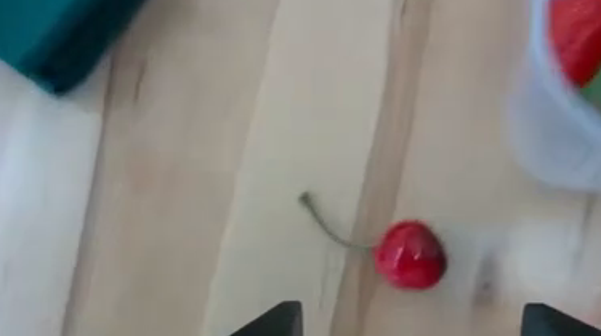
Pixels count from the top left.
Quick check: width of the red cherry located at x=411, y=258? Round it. ~2 cm
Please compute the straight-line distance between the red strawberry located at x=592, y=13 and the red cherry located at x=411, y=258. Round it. ~9 cm
